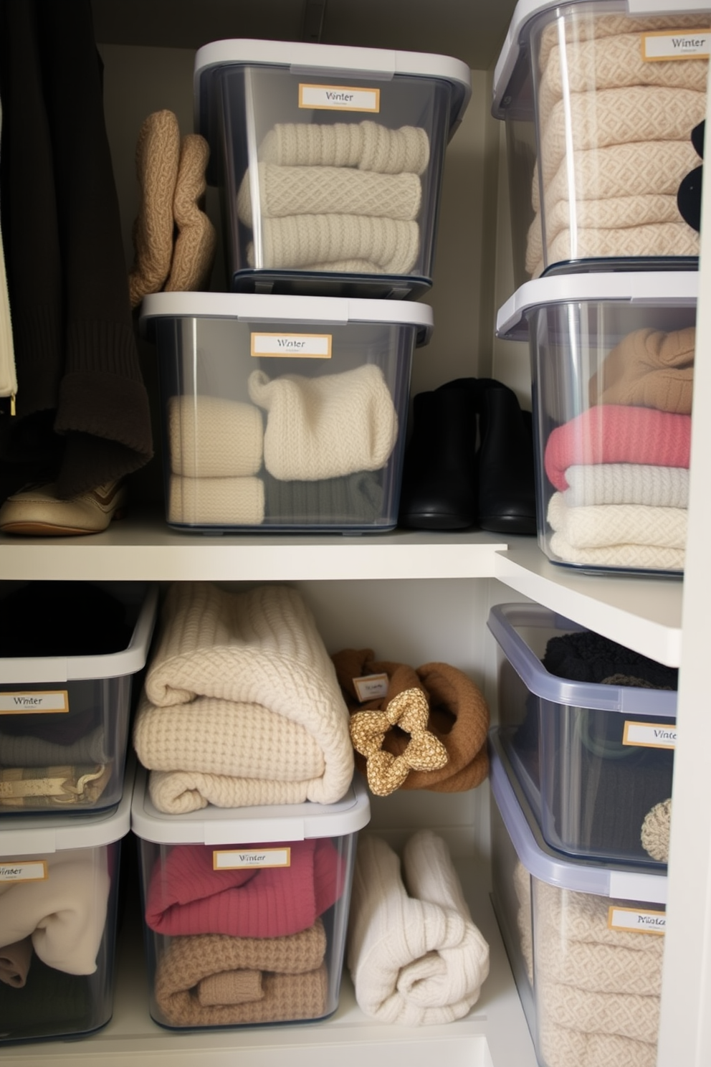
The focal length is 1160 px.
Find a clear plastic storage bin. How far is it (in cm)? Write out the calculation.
Location: (610, 414)
Opposite edges: (603, 275), (618, 570)
Span in the image = √((618 − 603)² + (570 − 275)²) = 295 px
Physical span ≈ 25.2 cm
Distance = focal length × physical span ÷ span in the image = 1160 × 25.2 ÷ 295 = 99.1 cm
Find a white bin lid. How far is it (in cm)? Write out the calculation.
Location: (286, 310)
Opposite edges: (143, 305), (431, 316)
Span in the image = √((431 − 143)² + (316 − 305)²) = 288 px
Physical span ≈ 28.3 cm
Distance = focal length × physical span ÷ span in the image = 1160 × 28.3 ÷ 288 = 114.0 cm
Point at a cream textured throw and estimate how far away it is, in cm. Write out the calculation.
Location: (242, 704)
Opposite edges: (210, 585), (268, 802)
Span in the image = √((268 − 210)² + (802 − 585)²) = 225 px
Physical span ≈ 21.9 cm
Distance = focal length × physical span ÷ span in the image = 1160 × 21.9 ÷ 225 = 112.9 cm
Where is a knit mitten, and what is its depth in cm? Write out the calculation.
Location: (153, 203)
Opposite edges: (137, 305), (162, 111)
Span in the image = √((162 − 137)² + (305 − 111)²) = 196 px
Physical span ≈ 19.2 cm
Distance = focal length × physical span ÷ span in the image = 1160 × 19.2 ÷ 196 = 113.6 cm
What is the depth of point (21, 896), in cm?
110.9
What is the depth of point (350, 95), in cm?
110.5
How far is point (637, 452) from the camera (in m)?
0.984
